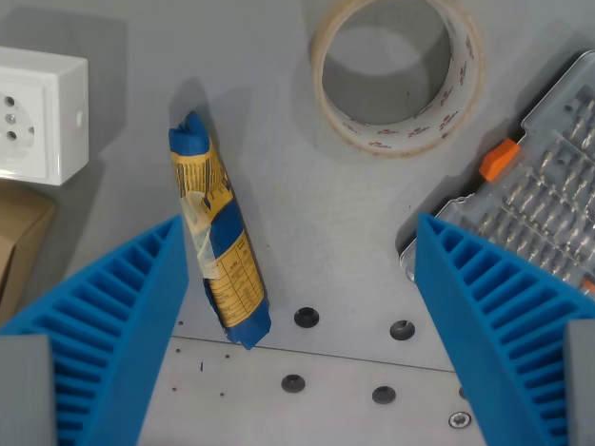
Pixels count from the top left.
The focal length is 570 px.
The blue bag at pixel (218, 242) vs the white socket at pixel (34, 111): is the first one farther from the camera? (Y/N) Y
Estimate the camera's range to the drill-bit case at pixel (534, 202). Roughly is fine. 36 cm, roughly.
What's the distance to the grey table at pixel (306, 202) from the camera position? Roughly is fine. About 37 cm.
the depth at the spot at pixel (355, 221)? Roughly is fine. 38 cm, roughly.
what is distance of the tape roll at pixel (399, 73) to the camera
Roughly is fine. It's roughly 34 cm from the lens.
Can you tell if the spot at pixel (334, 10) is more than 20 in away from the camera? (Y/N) N
